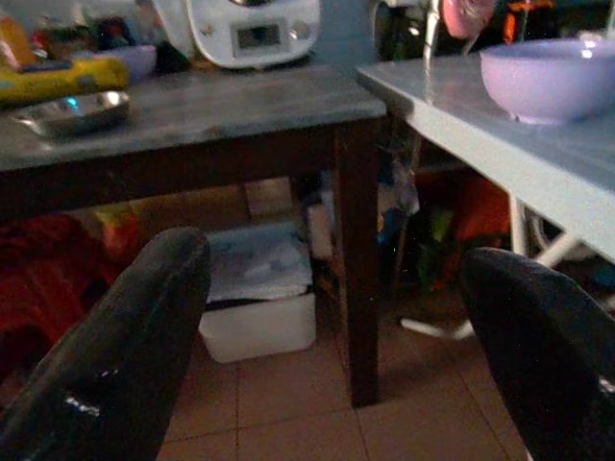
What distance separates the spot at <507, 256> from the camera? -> 3.6 in
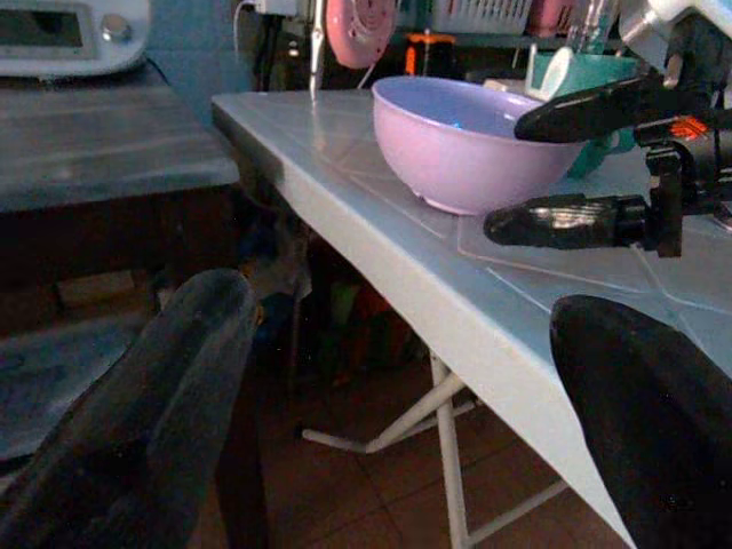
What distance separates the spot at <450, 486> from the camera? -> 26.5 in
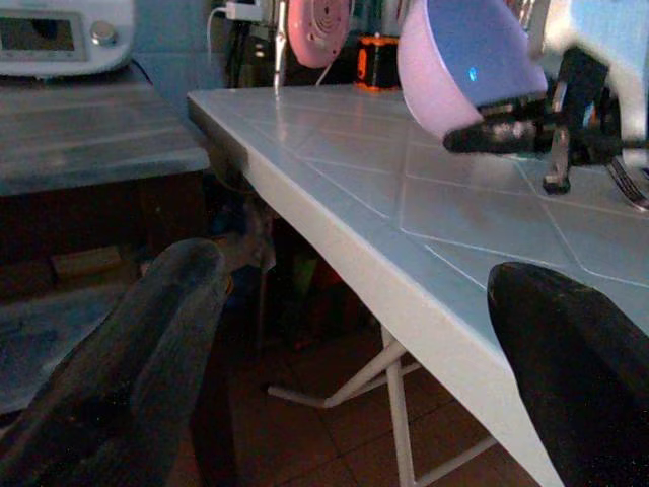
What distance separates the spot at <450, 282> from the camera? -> 8.6 in
